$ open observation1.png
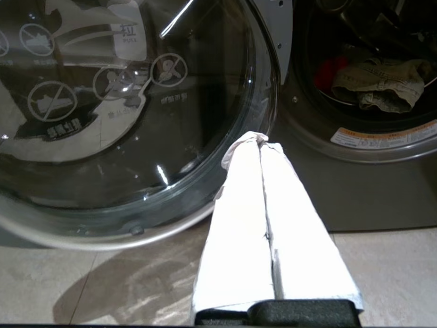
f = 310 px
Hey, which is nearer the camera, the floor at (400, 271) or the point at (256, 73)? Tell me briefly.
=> Going with the point at (256, 73).
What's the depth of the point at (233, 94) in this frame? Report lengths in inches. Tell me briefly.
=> Looks like 18.9 inches.
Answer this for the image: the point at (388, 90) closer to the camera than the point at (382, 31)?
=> Yes
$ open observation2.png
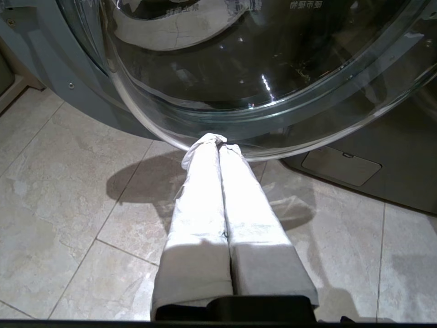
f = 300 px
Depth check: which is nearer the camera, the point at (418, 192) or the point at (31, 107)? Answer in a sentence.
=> The point at (418, 192) is closer to the camera.
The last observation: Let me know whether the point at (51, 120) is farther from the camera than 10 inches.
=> Yes
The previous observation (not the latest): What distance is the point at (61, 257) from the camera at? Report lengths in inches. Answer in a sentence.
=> It's roughly 33.9 inches from the lens.
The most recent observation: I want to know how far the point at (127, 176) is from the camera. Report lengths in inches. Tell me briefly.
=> Roughly 31.8 inches from the viewpoint.
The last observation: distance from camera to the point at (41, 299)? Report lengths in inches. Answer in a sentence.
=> The depth is 24.6 inches.
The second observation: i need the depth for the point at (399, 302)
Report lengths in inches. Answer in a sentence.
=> The point at (399, 302) sits about 28.2 inches away.
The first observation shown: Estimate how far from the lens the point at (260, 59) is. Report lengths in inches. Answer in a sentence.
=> It's roughly 18.0 inches from the lens.
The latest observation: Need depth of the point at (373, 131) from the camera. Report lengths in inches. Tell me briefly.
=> Roughly 26.2 inches from the viewpoint.
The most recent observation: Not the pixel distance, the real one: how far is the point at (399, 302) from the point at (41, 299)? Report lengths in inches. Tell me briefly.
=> Roughly 32.2 inches in a straight line.
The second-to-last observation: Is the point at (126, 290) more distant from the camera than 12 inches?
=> Yes
